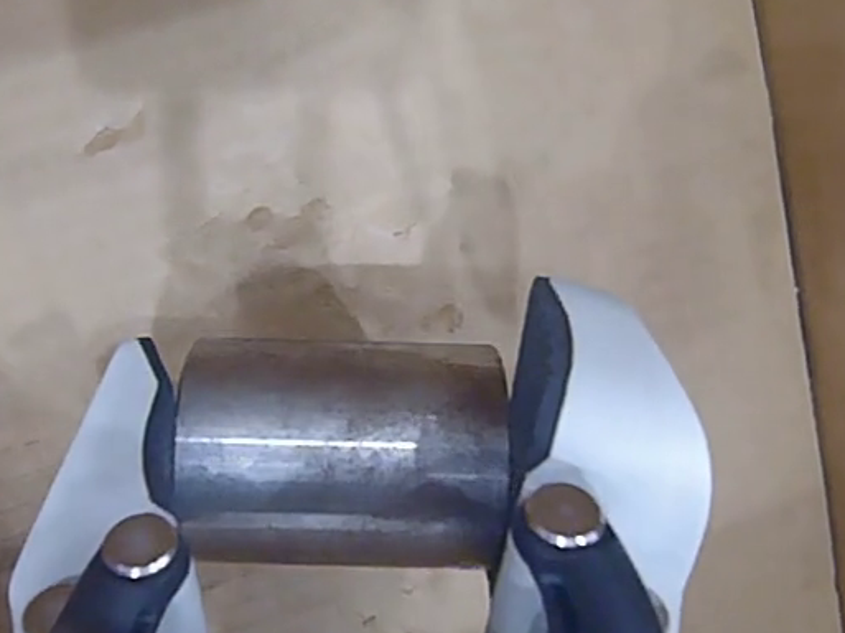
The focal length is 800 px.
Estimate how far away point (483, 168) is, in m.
0.17
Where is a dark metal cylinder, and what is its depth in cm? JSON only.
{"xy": [333, 452], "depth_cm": 11.1}
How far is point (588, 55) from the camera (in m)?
0.17
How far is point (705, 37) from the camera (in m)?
0.17
